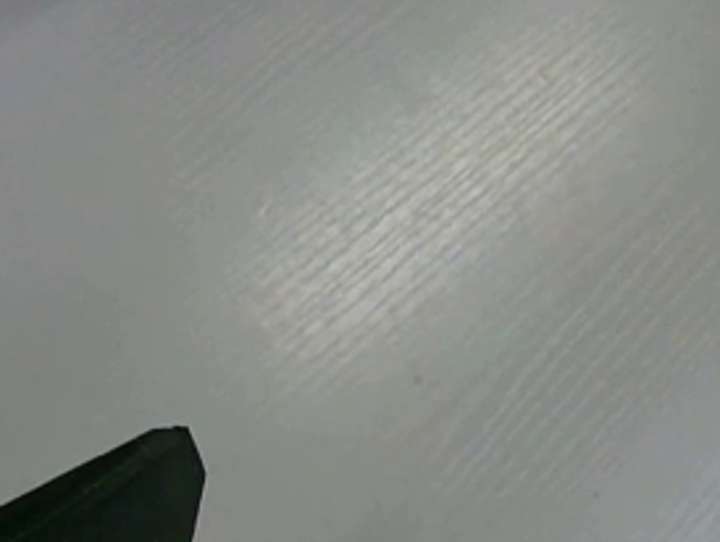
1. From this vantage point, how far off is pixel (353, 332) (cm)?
It's about 32 cm away.
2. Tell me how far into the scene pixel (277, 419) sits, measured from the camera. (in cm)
31 cm, roughly.
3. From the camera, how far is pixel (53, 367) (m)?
About 0.30 m.
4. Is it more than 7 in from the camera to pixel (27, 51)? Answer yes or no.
yes
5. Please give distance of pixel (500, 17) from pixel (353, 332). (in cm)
Roughly 12 cm.
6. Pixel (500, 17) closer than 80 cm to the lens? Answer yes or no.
yes
